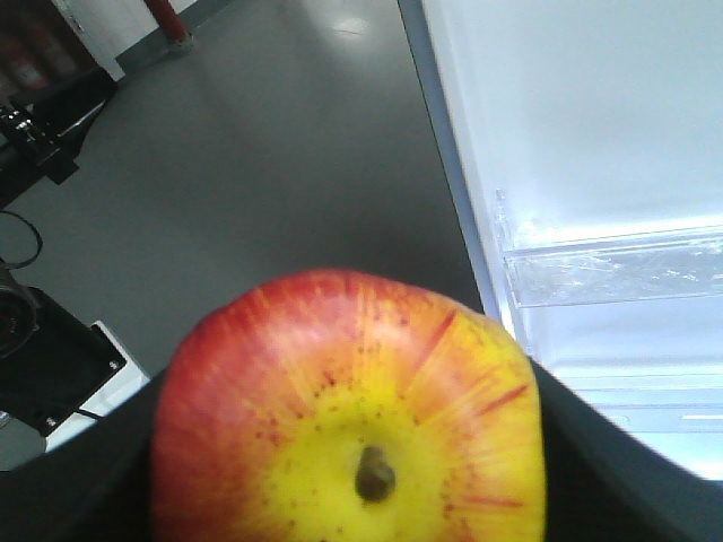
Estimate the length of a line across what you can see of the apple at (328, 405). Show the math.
True span ≈ 5.7 cm
Endpoints: (158, 405), (538, 405)
Span in the image = 538 - 158 = 380 px
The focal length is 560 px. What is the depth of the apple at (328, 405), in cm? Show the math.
Depth = focal length × true span / span in the image = 560 × 5.7 / 380 = 8.4 cm
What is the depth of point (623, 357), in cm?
67.9
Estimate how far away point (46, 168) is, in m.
0.413
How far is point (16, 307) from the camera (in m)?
0.446
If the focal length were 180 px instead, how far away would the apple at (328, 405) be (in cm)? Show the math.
Depth = focal length × true span / span in the image = 180 × 5.7 / 380 = 2.7 cm
